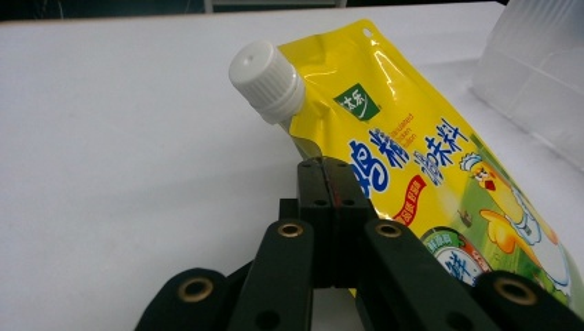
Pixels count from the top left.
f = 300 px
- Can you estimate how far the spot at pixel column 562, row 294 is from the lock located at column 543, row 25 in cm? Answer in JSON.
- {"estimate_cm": null}
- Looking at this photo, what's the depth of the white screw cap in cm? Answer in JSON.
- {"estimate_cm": 10.8}
